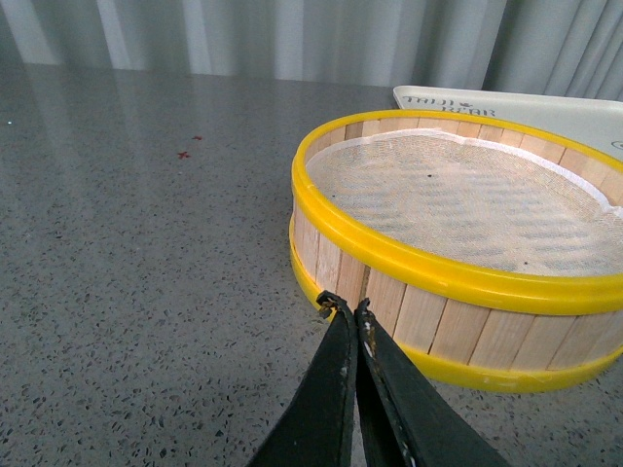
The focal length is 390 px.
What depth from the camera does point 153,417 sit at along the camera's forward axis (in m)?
0.161

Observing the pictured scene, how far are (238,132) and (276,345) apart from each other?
1.034ft

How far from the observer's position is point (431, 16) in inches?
23.98

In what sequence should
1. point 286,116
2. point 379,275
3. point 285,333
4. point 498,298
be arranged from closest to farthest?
point 498,298, point 379,275, point 285,333, point 286,116

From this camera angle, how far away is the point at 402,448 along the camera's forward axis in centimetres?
6.2

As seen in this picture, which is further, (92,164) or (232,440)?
(92,164)

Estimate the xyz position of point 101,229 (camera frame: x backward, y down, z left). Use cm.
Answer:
(-27.4, -0.7, 14.9)

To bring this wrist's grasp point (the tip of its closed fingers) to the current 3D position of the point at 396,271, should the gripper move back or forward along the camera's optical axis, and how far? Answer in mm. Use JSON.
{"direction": "forward", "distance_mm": 61}

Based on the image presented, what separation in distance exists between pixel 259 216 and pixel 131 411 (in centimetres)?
16.5

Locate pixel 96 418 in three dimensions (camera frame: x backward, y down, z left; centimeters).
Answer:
(-15.9, 7.4, 8.9)

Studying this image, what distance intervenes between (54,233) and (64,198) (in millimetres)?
51

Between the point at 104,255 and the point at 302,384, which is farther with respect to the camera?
the point at 104,255

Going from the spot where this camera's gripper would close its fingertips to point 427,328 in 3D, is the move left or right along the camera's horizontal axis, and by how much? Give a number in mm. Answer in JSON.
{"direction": "right", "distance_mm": 42}

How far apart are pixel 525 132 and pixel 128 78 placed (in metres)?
0.616

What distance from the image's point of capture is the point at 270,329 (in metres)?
0.204

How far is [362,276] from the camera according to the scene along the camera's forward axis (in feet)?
0.585

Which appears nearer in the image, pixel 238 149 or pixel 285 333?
pixel 285 333

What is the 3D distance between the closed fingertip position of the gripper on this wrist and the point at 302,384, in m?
0.033

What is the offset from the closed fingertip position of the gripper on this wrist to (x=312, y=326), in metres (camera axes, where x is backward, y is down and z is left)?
(-0.105, 0.025, 0.008)

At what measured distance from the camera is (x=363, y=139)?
30.7cm

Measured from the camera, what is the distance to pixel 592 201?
0.866 ft

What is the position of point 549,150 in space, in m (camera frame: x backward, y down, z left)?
(-0.291, -0.067, -0.180)

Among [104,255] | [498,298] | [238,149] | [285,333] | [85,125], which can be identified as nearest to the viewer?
[498,298]

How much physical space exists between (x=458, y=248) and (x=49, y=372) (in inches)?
8.54

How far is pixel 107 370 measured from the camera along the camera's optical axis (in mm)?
178

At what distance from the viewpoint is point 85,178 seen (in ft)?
1.104

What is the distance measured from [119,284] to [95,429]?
9.1 centimetres
